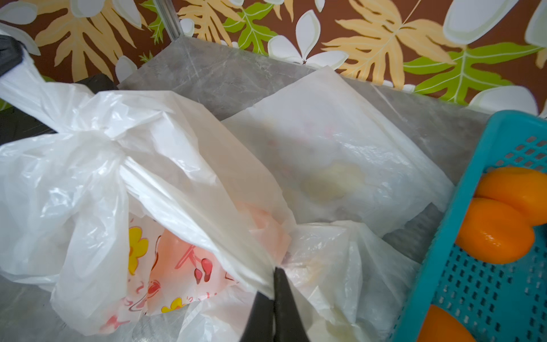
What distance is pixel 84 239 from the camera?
0.382 ft

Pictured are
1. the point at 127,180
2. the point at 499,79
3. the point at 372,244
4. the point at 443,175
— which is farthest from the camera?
the point at 499,79

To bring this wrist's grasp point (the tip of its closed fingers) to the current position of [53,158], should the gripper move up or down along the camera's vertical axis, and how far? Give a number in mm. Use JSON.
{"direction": "up", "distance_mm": 57}

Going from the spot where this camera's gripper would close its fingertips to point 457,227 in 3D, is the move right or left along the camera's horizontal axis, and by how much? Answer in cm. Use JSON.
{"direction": "right", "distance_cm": 17.4}

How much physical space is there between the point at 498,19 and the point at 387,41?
0.158 m

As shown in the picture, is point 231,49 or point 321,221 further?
point 231,49

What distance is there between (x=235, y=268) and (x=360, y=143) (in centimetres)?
32.2

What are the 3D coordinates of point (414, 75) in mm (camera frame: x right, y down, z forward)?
(318, -199, 430)

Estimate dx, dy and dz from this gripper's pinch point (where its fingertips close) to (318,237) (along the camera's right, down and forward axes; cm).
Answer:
(6.1, 3.2, 15.9)

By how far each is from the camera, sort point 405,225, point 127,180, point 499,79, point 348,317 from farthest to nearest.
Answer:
point 499,79
point 405,225
point 348,317
point 127,180

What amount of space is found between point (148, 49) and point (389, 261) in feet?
2.714

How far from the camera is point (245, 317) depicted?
21.7cm

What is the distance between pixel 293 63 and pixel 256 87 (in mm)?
154

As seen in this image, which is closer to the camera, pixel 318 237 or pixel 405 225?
pixel 318 237

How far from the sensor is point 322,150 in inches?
13.96

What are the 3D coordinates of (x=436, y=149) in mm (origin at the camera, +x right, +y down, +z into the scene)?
(302, -37, 352)

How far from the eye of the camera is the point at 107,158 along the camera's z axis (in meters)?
0.112

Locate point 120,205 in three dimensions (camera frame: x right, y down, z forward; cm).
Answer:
(-8.9, 1.9, 11.2)

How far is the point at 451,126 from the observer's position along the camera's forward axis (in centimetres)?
37.5

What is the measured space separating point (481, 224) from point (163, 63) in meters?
0.751

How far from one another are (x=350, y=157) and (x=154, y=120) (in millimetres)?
305

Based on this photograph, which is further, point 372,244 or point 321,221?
point 321,221

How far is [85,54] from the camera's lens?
1.630ft

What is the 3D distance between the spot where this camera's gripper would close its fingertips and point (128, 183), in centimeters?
9.3

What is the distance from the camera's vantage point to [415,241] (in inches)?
10.76

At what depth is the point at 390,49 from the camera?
41.5cm

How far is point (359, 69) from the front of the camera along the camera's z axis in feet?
1.568
